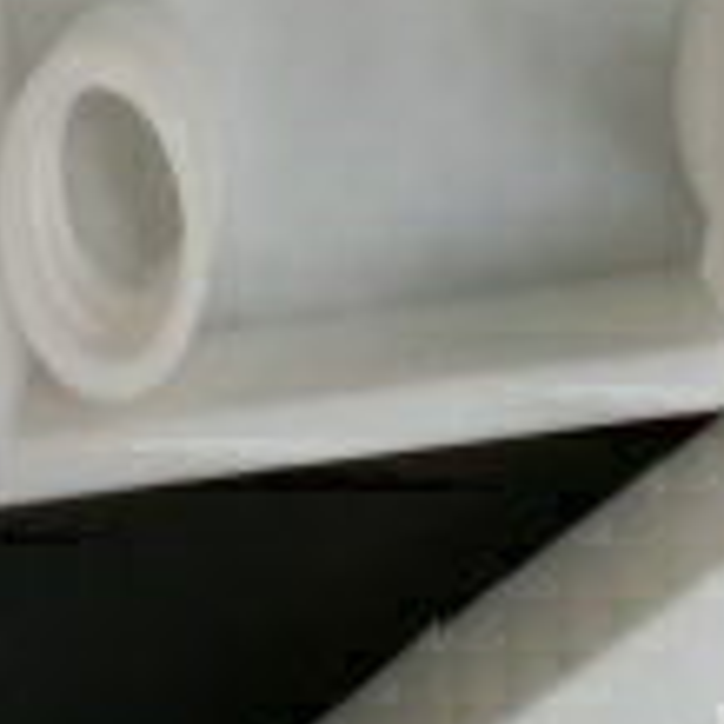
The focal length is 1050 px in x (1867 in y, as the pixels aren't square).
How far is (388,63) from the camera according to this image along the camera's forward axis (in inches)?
7.66

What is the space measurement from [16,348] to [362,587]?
0.241ft

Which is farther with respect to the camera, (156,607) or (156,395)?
(156,607)

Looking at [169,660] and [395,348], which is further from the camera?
[169,660]

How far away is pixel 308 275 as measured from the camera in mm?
202

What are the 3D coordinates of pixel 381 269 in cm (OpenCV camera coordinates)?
(0.4, -1.0, 20.1)

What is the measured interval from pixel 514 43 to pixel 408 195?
2.5 cm

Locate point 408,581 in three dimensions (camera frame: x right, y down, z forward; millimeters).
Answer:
(10, 26, 215)

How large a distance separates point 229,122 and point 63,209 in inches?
1.21

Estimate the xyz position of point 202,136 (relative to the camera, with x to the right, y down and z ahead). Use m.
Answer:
(-0.027, -0.021, 0.181)

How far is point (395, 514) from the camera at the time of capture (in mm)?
212

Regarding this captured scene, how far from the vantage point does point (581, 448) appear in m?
0.208

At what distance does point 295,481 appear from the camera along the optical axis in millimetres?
211

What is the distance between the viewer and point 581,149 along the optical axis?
0.647 feet

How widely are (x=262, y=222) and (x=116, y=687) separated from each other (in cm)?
6.6

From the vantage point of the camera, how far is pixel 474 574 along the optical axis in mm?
215

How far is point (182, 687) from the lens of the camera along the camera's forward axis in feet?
0.722

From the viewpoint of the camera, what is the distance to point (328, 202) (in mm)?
199

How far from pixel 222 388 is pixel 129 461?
0.017 meters

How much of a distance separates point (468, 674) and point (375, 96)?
0.215 feet

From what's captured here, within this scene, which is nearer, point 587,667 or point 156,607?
point 587,667
